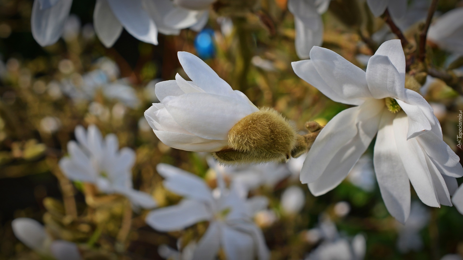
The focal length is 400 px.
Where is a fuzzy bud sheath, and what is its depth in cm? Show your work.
Position in the image: (265, 139)
Endpoints: (212, 152), (319, 131)
Apparent size = sqrt((319 - 212)^2 + (152 - 131)^2) = 109 px
Actual size: about 3.5 cm
Depth = focal length * actual size / apparent size = 400 * 3.5 / 109 = 12.8 cm
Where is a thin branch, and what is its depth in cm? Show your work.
Position in the image: (395, 29)
Endpoints: (384, 12), (406, 45)
Apparent size = sqrt((406 - 384)^2 + (45 - 12)^2) = 40 px
Actual size: about 1.7 cm
Depth = focal length * actual size / apparent size = 400 * 1.7 / 40 = 17.0 cm
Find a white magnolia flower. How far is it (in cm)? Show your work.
Position in the image: (196, 108)
Endpoints: (146, 119), (247, 97)
Apparent size = sqrt((247 - 146)^2 + (119 - 97)^2) = 103 px
Actual size: about 3.3 cm
Depth = focal length * actual size / apparent size = 400 * 3.3 / 103 = 12.8 cm
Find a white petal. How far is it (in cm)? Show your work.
Position in the image: (391, 171)
Endpoints: (384, 111), (400, 221)
Apparent size = sqrt((400 - 384)^2 + (221 - 111)^2) = 111 px
Actual size: about 4.1 cm
Depth = focal length * actual size / apparent size = 400 * 4.1 / 111 = 14.8 cm
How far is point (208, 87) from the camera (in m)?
0.132
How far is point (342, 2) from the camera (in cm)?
18.7
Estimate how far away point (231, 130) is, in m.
0.130
